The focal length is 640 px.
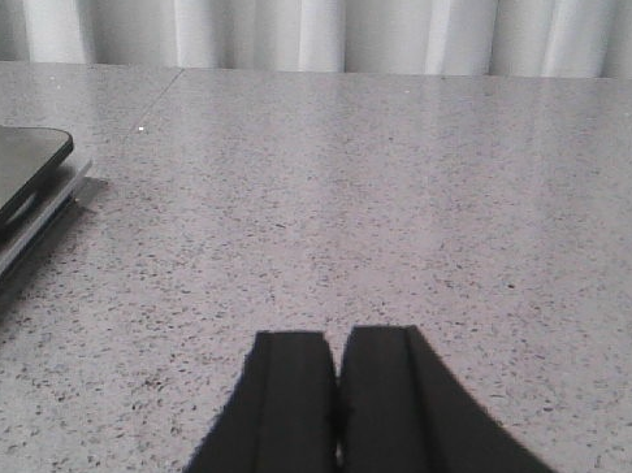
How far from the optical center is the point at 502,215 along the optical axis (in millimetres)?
383

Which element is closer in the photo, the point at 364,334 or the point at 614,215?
the point at 364,334

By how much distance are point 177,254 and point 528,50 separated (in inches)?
20.45

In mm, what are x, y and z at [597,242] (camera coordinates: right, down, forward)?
(155, 3, 354)

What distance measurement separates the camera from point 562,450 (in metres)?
0.223

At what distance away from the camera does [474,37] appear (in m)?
0.680

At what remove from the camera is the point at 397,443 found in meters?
0.083

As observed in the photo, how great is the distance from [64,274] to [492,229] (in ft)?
0.750

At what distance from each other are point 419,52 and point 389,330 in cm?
63.7

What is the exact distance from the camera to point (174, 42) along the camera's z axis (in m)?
0.687

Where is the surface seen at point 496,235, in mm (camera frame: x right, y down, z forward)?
(101, 0, 359)

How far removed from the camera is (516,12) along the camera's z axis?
2.222 ft

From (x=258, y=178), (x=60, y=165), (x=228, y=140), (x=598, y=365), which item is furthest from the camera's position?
(x=228, y=140)

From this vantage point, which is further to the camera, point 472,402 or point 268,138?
point 268,138

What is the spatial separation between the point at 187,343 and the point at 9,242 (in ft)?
0.316

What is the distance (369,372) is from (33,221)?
0.257 m

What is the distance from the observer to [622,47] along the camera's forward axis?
0.689 metres

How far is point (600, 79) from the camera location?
0.681 m

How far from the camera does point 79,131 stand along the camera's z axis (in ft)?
1.614

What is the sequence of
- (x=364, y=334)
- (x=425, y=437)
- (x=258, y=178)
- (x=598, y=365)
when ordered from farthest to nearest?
(x=258, y=178), (x=598, y=365), (x=364, y=334), (x=425, y=437)

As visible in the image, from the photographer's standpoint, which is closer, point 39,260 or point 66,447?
point 66,447

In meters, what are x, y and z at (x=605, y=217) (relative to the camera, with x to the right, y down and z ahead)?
(0.173, -0.011, 0.383)

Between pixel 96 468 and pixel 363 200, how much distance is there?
0.230 m
